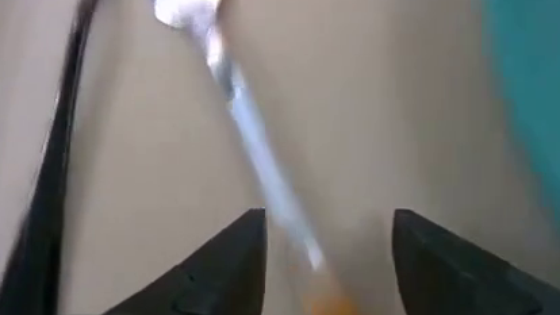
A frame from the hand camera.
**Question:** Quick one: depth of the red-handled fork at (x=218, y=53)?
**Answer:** 135 mm

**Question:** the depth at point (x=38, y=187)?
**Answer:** 126 mm

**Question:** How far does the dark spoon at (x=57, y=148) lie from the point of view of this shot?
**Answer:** 128 mm

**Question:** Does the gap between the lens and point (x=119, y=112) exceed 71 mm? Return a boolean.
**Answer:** True

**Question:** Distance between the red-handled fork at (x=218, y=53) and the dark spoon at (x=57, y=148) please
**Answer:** 55 mm

